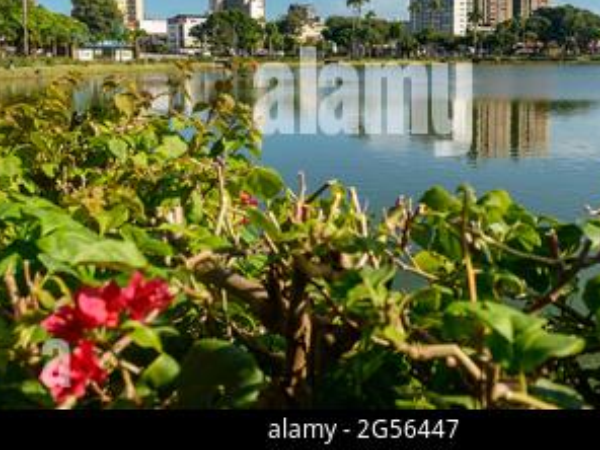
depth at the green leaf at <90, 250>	75 cm
